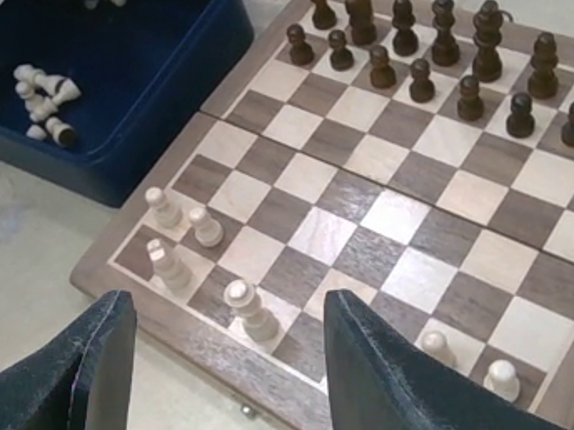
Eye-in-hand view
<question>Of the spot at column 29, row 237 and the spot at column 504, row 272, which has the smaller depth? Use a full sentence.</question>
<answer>Checking the spot at column 29, row 237 against the spot at column 504, row 272, the one with less depth is the spot at column 504, row 272.</answer>
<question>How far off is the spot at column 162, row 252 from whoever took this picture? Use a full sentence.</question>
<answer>The distance from the camera to the spot at column 162, row 252 is 0.41 metres.</answer>
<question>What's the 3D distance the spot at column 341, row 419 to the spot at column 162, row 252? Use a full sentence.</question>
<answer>The vector from the spot at column 341, row 419 to the spot at column 162, row 252 has a length of 0.30 metres.</answer>
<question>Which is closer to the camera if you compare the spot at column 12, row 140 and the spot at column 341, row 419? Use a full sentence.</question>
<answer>Of the two, the spot at column 12, row 140 and the spot at column 341, row 419, the one nearest the camera is the spot at column 341, row 419.</answer>
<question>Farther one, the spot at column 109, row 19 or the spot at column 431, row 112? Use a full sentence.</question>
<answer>When the spot at column 109, row 19 and the spot at column 431, row 112 are compared by camera distance, the farther is the spot at column 109, row 19.</answer>
